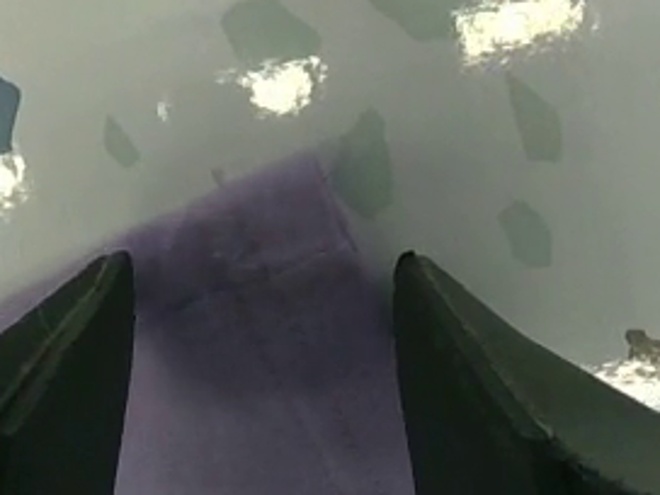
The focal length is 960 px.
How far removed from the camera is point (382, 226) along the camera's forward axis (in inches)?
6.01

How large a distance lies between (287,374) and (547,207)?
49 mm

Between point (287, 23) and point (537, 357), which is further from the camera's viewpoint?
point (287, 23)

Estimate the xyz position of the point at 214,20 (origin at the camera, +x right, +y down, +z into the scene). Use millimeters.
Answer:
(-18, -35, 146)

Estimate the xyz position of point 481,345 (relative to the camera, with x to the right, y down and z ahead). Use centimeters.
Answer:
(1.7, 1.1, 10.8)

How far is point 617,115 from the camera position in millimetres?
148

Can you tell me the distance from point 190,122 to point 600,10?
65 millimetres

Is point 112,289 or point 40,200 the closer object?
point 112,289

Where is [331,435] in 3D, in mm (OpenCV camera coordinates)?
(0, 31, 160)

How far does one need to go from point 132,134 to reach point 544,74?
0.065 meters

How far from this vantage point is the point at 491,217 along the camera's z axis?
0.152 meters

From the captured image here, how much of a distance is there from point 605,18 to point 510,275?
0.042 meters

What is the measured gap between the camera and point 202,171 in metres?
0.152

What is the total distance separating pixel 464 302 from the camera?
4.94 inches

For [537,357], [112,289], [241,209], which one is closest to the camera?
[537,357]

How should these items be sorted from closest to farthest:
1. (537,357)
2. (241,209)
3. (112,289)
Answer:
(537,357)
(112,289)
(241,209)

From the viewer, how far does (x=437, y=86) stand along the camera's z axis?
148mm

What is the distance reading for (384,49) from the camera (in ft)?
0.481

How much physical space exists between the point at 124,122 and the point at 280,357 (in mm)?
46

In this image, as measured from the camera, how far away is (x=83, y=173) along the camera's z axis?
152mm

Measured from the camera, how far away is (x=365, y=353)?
6.19 inches

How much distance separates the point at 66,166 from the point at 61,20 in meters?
0.023

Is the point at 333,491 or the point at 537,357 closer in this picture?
the point at 537,357
